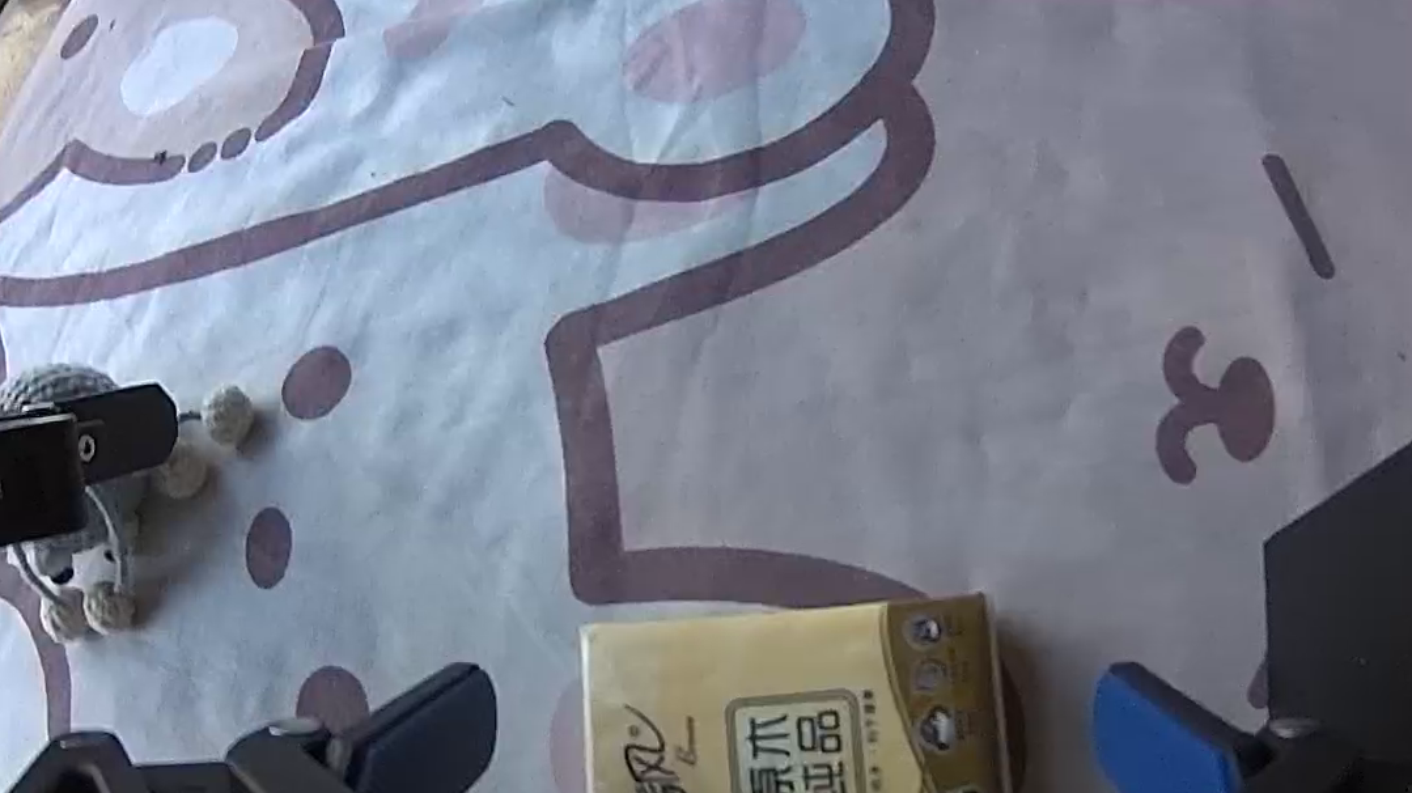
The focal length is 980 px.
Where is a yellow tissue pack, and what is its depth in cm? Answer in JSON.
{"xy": [764, 758], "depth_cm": 16.2}
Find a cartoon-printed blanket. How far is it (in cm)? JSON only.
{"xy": [728, 107], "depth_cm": 24.2}
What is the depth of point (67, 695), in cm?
20.9
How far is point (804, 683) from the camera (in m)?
0.166
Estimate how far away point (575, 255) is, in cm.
23.1
